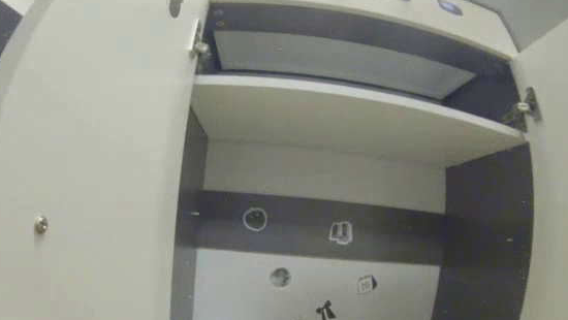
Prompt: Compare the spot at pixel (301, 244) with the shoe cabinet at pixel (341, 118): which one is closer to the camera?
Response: shoe cabinet at pixel (341, 118)

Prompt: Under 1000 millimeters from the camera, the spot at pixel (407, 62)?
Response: yes

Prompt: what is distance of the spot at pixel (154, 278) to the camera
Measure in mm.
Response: 267

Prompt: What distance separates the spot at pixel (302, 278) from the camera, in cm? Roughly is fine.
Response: 60

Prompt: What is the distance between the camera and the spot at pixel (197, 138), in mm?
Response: 548

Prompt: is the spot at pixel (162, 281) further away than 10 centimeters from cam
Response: yes

